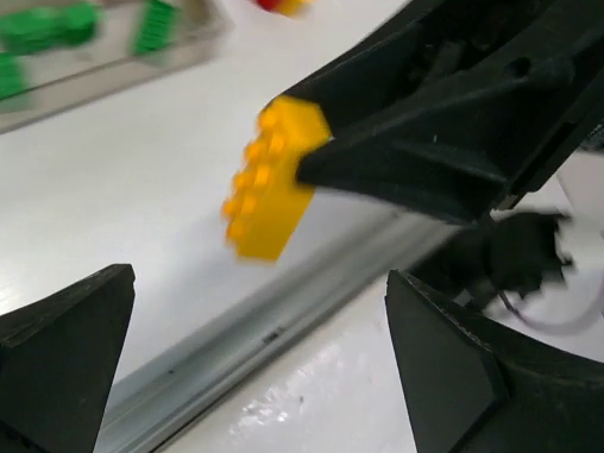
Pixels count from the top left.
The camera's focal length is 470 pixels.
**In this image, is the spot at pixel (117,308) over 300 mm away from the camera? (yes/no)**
No

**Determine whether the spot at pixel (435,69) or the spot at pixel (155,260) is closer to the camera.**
The spot at pixel (435,69) is closer.

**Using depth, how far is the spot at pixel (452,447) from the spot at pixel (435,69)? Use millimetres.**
It comes to 144 mm.

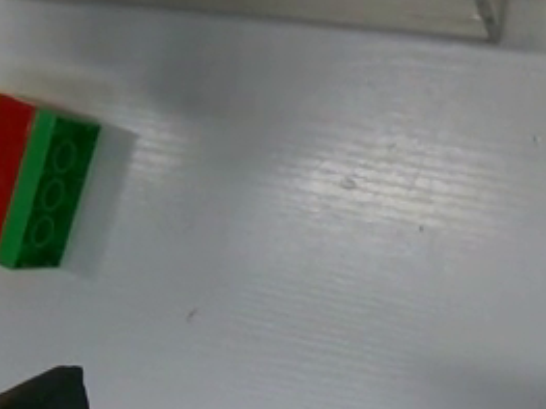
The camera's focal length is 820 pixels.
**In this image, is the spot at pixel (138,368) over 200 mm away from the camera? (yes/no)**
Yes

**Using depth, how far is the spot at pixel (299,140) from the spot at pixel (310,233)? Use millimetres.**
It comes to 36 mm.

